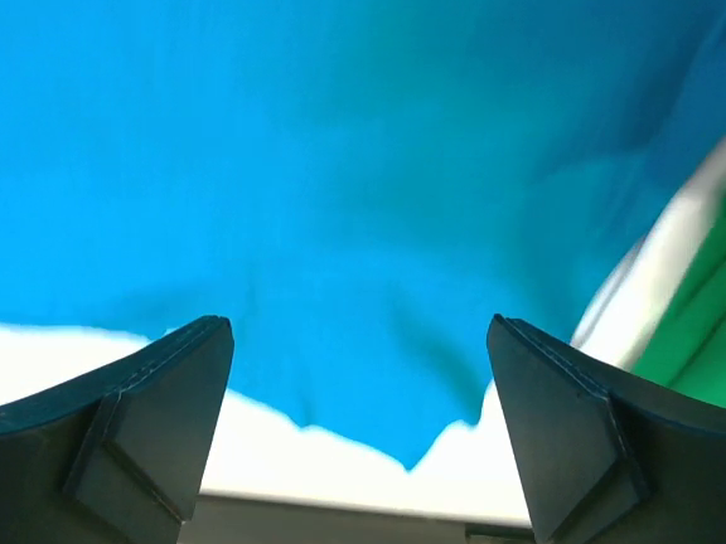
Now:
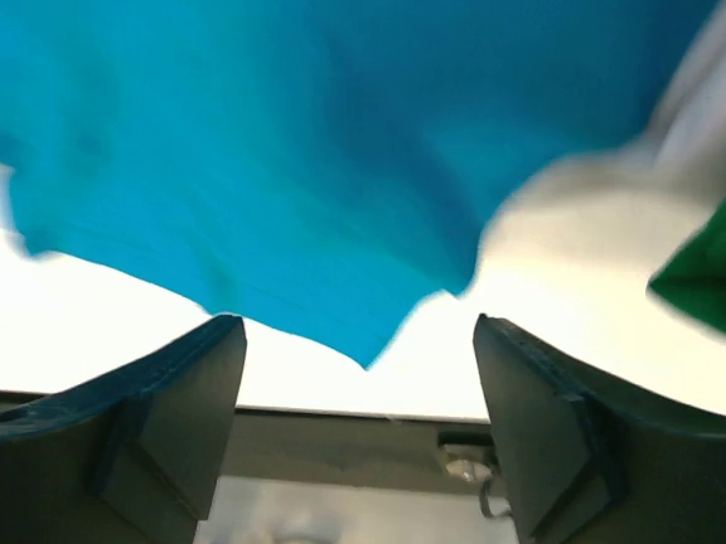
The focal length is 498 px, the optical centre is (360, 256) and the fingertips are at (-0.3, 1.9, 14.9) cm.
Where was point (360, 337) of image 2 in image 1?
[404, 448]
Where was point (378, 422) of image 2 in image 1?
[416, 522]
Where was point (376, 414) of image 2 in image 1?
[414, 513]
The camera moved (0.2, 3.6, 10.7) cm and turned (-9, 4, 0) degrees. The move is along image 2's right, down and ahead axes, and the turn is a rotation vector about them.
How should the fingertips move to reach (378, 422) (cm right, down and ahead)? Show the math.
In image 1: (416, 522)
Lens distortion: small
Without the rotation = (416, 522) rotated by (9, -4, 0) degrees = (378, 427)
Parallax in y = 427 - 422 = 5 px, too small to triangulate
Estimated depth ≈ 31.4 cm
Right of the camera = (x - centre x) · depth / focal length = (378 - 360) · 31.4 / 498 = 1.1 cm
Down from the camera = (y - centre y) · depth / focal length = (422 - 256) · 31.4 / 498 = 10.5 cm
From the fingertips = (right, down, depth) - fingertips = (1.1, 10.5, 31.4) - (-0.3, 1.9, 14.9) = (1.4, 8.6, 16.5) cm
Between the fingers? no
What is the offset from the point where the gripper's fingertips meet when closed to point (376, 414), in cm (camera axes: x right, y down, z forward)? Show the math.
In image 1: (414, 513)
Lens distortion: small
Without the rotation = (414, 513) rotated by (9, -4, 0) degrees = (377, 420)
Parallax in y = 420 - 414 = 6 px, too small to triangulate
Estimated depth ≈ 30.8 cm
Right of the camera = (x - centre x) · depth / focal length = (376 - 360) · 30.8 / 498 = 1.0 cm
Down from the camera = (y - centre y) · depth / focal length = (414 - 256) · 30.8 / 498 = 9.8 cm
From the fingertips = (right, down, depth) - fingertips = (1.0, 9.8, 30.8) - (-0.3, 1.9, 14.9) = (1.3, 7.9, 15.9) cm
Between the fingers? no
